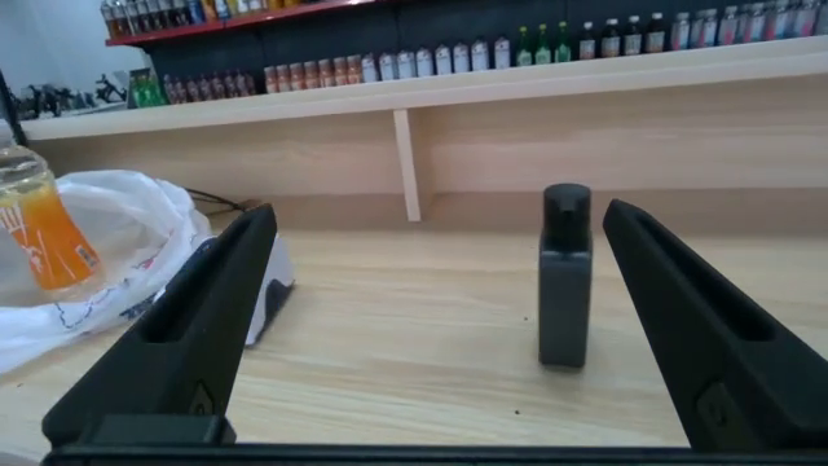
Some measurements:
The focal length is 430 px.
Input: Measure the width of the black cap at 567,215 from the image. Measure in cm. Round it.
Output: approx. 3cm
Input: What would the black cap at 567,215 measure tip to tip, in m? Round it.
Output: approx. 0.04m
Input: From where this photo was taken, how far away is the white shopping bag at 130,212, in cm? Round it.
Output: approx. 60cm
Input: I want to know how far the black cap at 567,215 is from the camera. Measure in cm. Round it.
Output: approx. 28cm
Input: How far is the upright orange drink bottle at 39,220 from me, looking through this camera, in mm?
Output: approx. 494mm
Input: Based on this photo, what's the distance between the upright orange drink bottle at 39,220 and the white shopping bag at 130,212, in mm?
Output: approx. 114mm
